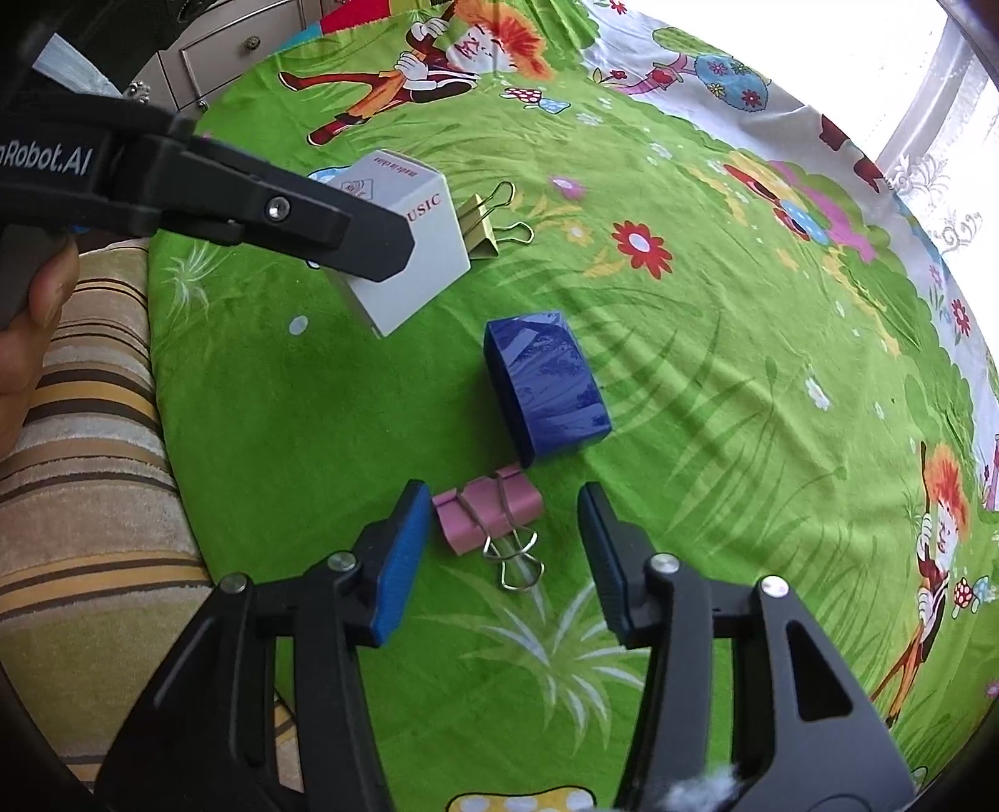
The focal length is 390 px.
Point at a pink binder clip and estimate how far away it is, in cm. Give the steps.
Position in the image: (501, 503)
Edge pixels: (445, 537), (541, 497)
Span in the image = √((541 − 445)² + (537 − 497)²) = 104 px
True span ≈ 3.4 cm
Distance from the camera = focal length × true span / span in the image = 390 × 3.4 / 104 = 12.8 cm
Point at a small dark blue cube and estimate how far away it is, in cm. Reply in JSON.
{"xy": [553, 407], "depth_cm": 12.0}
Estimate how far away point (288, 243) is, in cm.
7.2
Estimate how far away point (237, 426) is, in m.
0.132
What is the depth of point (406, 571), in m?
0.086
